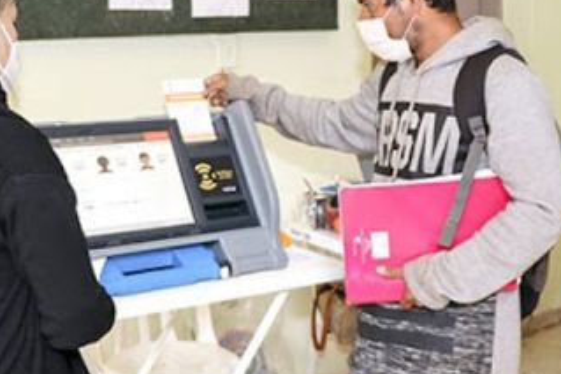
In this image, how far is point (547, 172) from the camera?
5.42ft

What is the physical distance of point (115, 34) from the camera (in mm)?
2683

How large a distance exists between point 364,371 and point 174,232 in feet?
1.52

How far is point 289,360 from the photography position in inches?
129

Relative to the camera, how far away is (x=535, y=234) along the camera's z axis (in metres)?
1.66

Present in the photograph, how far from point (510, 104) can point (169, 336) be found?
1.38m

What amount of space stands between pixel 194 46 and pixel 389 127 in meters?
1.13

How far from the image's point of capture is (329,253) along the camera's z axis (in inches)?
93.2

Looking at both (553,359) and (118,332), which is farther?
(553,359)

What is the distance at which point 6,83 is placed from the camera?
56.5 inches

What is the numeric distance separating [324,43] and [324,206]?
76 centimetres

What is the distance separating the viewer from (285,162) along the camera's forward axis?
3.15m

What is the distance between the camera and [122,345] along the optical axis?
287 cm

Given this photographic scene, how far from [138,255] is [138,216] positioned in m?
0.07

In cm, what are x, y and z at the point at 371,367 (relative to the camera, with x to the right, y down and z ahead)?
(18, 36, 189)

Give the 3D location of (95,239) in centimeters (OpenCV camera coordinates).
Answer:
(-34, 10, 178)

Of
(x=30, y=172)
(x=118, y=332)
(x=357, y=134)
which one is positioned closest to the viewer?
(x=30, y=172)

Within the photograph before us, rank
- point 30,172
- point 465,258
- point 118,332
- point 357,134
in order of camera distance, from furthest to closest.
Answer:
point 118,332
point 357,134
point 465,258
point 30,172

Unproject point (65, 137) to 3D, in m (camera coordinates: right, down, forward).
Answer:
(-0.40, -0.09, 1.84)

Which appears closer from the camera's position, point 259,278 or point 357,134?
point 259,278

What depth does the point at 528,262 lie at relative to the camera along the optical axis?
67.0 inches

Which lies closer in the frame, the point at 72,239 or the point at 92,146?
the point at 72,239

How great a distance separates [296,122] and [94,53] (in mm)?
710
